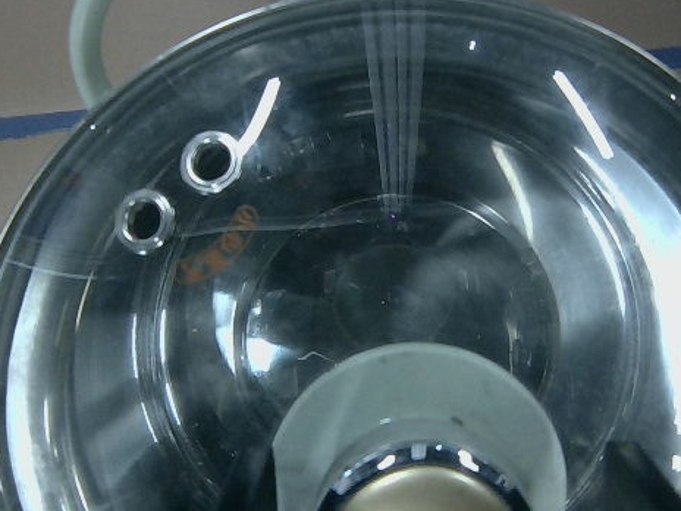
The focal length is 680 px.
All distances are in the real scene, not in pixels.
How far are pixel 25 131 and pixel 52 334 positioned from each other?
6.27 inches

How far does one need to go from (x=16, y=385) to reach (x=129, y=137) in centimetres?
7.4

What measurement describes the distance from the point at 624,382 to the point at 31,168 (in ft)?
0.891

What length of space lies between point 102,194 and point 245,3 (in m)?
0.149

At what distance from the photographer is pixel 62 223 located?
18.9 centimetres

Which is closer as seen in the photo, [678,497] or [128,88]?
[678,497]

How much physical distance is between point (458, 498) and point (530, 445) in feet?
0.095

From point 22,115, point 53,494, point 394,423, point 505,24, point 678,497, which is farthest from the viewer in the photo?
point 22,115

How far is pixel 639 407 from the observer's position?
0.232 m

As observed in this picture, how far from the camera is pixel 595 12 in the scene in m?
0.296

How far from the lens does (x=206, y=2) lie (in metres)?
0.306

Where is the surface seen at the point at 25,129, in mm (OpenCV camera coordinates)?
(-144, -58, 319)

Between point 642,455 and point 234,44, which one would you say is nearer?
point 642,455

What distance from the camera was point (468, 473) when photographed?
130 millimetres

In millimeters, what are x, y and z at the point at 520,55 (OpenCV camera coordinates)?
(50, -56, 184)

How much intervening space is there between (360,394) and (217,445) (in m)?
0.127

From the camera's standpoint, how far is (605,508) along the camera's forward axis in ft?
0.393

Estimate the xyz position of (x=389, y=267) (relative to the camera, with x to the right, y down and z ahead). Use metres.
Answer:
(0.019, 0.005, 0.262)

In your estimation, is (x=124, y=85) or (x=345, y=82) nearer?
(x=124, y=85)

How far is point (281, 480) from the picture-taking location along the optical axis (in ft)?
0.493

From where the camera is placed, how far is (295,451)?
0.152 metres

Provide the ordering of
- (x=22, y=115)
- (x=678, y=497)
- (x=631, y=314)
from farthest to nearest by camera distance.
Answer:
(x=22, y=115) → (x=631, y=314) → (x=678, y=497)

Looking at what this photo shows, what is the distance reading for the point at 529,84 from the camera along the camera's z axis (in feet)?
0.627
